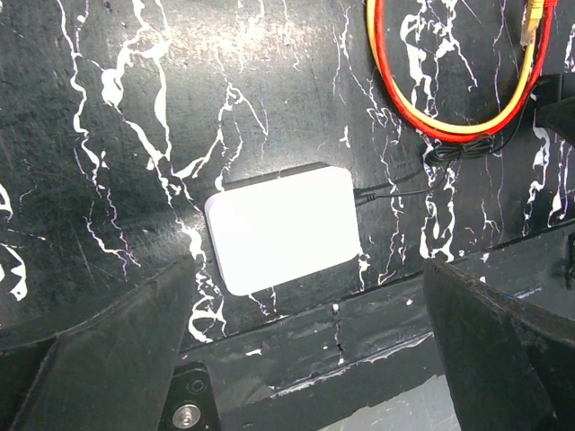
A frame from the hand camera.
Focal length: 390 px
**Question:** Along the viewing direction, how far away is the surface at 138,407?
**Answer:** 4.2 inches

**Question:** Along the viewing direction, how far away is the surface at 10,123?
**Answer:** 8.8 inches

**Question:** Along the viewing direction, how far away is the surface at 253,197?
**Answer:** 10.2 inches

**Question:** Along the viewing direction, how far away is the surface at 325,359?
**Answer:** 13.3 inches

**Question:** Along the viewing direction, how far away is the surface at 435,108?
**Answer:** 12.4 inches

